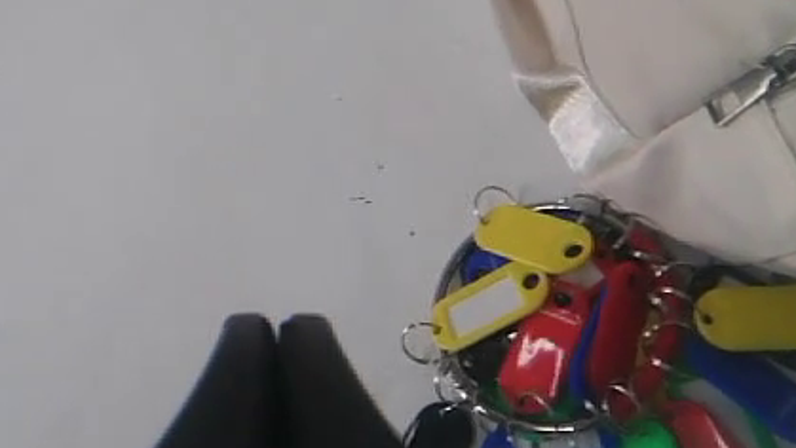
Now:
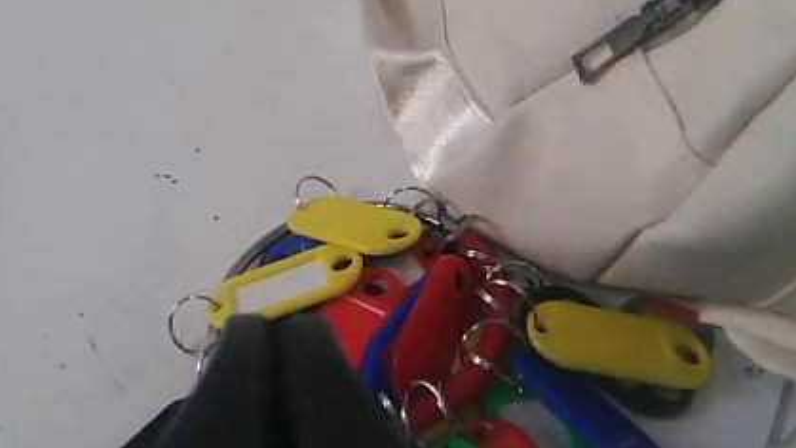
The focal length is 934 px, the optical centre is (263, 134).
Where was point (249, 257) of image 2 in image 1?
[450, 272]
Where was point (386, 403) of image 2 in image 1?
[590, 406]
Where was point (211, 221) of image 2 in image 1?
[406, 232]
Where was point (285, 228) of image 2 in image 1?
[473, 242]
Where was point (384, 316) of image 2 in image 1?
[576, 327]
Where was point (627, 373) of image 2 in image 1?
[785, 346]
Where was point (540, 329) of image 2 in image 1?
[706, 321]
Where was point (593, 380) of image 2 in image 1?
[757, 352]
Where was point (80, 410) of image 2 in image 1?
hidden
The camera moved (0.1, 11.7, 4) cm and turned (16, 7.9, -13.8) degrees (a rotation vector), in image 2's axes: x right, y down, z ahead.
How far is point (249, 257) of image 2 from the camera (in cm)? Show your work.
Same point in image 1: (450, 272)
Lens distortion: small
Without the rotation = (450, 272) rotated by (-16, -7.9, 13.8) degrees = (256, 580)
Disparity in y = 580 - 257 = 323 px
Pixels from centre = 580 - 134 = 446 px
Depth = (focal length * move down - pixels from centre * move ahead) / disparity = (934 * 11.7 - 446 * 4) / 323 = (10927.8 - 1784) / 323 = 9143.8 / 323 = 28.3 cm
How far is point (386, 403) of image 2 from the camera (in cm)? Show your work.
Same point in image 1: (590, 406)
Lens distortion: small
Without the rotation = (590, 406) rotated by (-16, -7.9, 13.8) degrees = (373, 771)
Disparity in y = 771 - 403 = 368 px
Pixels from centre = 771 - 134 = 637 px
Depth = (focal length * move down - pixels from centre * move ahead) / disparity = (934 * 11.7 - 637 * 4) / 368 = (10927.8 - 2548) / 368 = 8379.8 / 368 = 22.8 cm
